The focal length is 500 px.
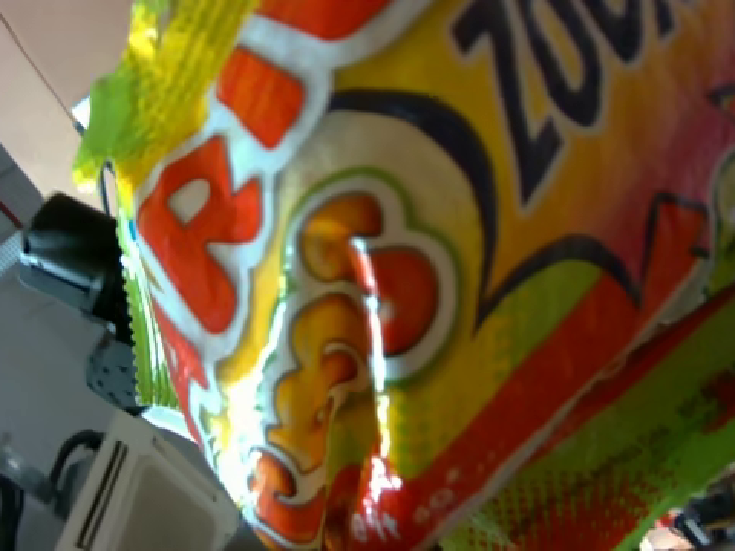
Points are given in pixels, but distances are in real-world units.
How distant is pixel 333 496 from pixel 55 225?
33.9cm

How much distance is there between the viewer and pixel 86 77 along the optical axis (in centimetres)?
70.0

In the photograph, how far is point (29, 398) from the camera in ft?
8.27

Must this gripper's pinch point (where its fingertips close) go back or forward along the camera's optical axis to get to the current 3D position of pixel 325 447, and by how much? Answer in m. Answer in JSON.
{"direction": "back", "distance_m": 0.031}

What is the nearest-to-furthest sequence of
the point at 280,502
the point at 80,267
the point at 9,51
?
1. the point at 280,502
2. the point at 80,267
3. the point at 9,51

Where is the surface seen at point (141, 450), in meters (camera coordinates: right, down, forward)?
(-0.909, 0.706, 1.929)

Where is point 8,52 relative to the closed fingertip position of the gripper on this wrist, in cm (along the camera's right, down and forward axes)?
(-53.1, -36.9, 60.4)

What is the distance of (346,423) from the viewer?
63mm

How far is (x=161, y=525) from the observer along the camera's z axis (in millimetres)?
1897

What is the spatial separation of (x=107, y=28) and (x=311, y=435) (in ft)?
2.54

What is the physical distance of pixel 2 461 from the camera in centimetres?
247.6

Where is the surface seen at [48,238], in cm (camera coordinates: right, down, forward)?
(-21.9, -2.6, 32.3)

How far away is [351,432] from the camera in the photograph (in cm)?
6.3

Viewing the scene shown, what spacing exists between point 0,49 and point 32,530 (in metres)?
2.65

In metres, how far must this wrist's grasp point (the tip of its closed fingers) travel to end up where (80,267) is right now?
0.31

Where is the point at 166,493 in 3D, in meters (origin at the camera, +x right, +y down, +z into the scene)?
(-0.819, 0.888, 1.957)

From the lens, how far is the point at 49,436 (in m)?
2.57

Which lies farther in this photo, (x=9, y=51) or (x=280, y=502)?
(x=9, y=51)

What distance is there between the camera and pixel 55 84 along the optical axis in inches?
28.24

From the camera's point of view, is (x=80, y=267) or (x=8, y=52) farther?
(x=8, y=52)

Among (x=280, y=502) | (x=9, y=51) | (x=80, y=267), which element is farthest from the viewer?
(x=9, y=51)

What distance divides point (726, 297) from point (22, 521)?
322.0 cm

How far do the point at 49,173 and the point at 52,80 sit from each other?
17.8 centimetres

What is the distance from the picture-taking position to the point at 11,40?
686 mm

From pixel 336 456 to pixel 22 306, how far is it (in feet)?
10.01
